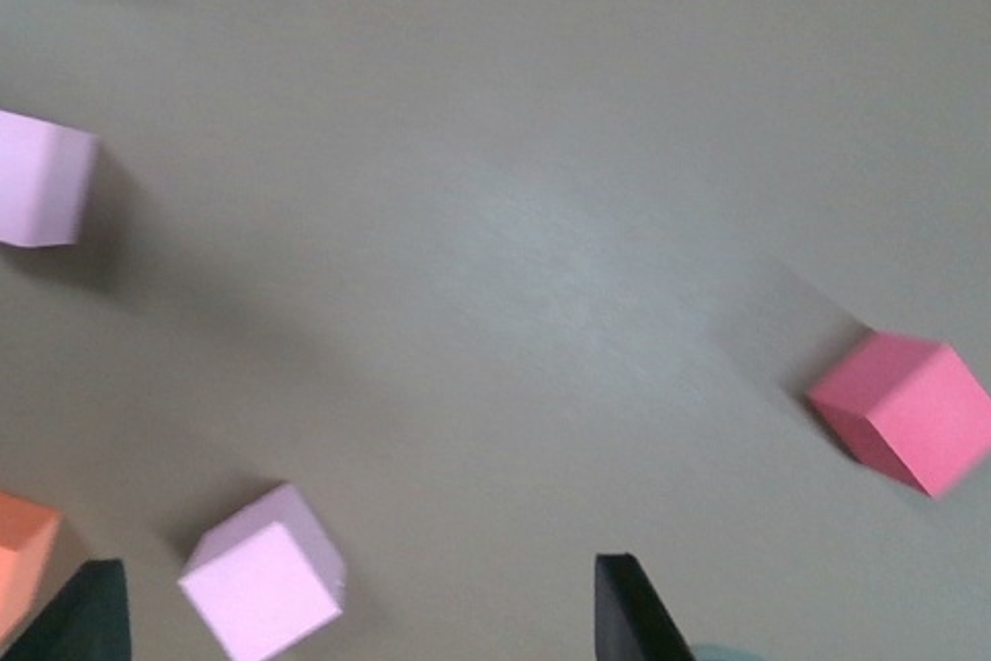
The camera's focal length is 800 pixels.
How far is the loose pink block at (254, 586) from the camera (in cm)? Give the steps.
Physical size ≈ 7.9 cm
Edges: (203, 621), (327, 538)
Apparent size = √((327 − 203)² + (621 − 538)²) = 149 px
Depth = focal length × physical size / apparent size = 800 × 7.9 / 149 = 42.4 cm
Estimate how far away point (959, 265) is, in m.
0.477
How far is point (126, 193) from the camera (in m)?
0.447
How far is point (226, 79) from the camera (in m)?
0.446
